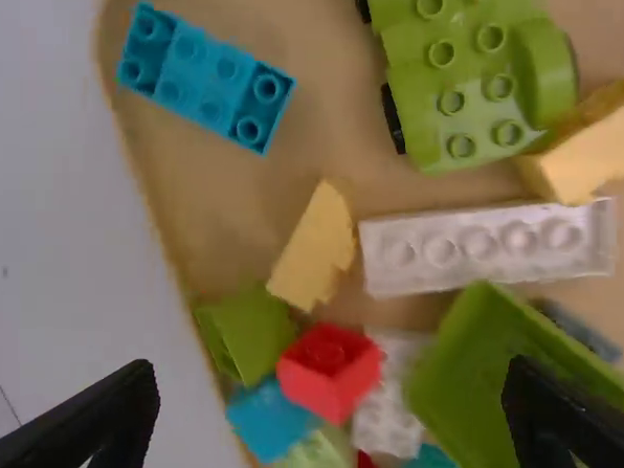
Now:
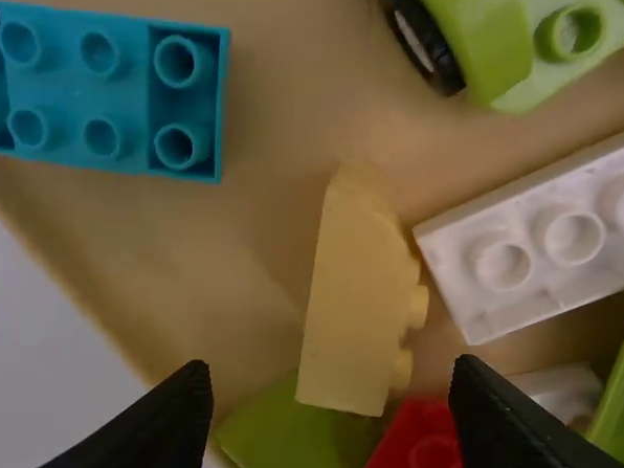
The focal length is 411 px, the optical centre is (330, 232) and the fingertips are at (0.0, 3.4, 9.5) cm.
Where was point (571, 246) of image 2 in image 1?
[440, 256]
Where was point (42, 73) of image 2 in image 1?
[189, 66]
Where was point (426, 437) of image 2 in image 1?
[327, 343]
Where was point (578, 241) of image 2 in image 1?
[445, 255]
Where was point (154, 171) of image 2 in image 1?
[231, 138]
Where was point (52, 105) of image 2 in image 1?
[188, 83]
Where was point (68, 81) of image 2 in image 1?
[202, 76]
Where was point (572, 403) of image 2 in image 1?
[414, 351]
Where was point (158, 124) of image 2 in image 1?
[242, 114]
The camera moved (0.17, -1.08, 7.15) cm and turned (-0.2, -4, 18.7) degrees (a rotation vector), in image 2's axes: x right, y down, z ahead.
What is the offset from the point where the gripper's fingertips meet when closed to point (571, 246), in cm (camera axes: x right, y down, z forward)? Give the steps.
Match in image 1: (440, 256)
Lens distortion: small
Corrected for the turn = (440, 256) rotated by (0.2, 4, -18.7) degrees = (473, 213)
Parallax in x = 473 - 571 = -98 px
Pixels from centre = 473 - 330 = 143 px
Depth = (focal length * move right - pixels from centre * move ahead) / parallax = (411 * 0.17 - 143 * 7.15) / (-98) = (69.87 - 1022.45) / (-98) = -952.58 / (-98) = 9.7 cm
Right of the camera = (x - centre x) * depth / focal length = (571 - 330) * 9.7 / 411 = 5.7 cm
Down from the camera = (y - centre y) * depth / focal length = (246 - 232) * 9.7 / 411 = 0.3 cm
From the fingertips = (right, down, depth) - fingertips = (5.7, 0.3, 9.7) - (0.0, 3.4, 9.5) = (5.7, -3.1, 0.2) cm
Would the fingertips close on that exact spot? no
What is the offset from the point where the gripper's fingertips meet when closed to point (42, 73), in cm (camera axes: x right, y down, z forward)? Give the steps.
Match in image 1: (189, 66)
Lens distortion: small
Corrected for the turn = (189, 66) rotated by (0.2, 4, -18.7) degrees = (175, 117)
Parallax in x = 175 - 42 = 133 px
Pixels from centre = 175 - 330 = -155 px
Depth = (focal length * move right - pixels from centre * move ahead) / parallax = (411 * 0.17 - (-155) * 7.15) / 133 = (69.87 - (-1108.25)) / 133 = 1178.12 / 133 = 8.9 cm
Right of the camera = (x - centre x) * depth / focal length = (42 - 330) * 8.9 / 411 = -6.2 cm
Down from the camera = (y - centre y) * depth / focal length = (73 - 232) * 8.9 / 411 = -3.4 cm
From the fingertips = (right, down, depth) - fingertips = (-6.2, -3.4, 8.9) - (0.0, 3.4, 9.5) = (-6.2, -6.8, -0.6) cm
Would the fingertips close on that exact spot? no
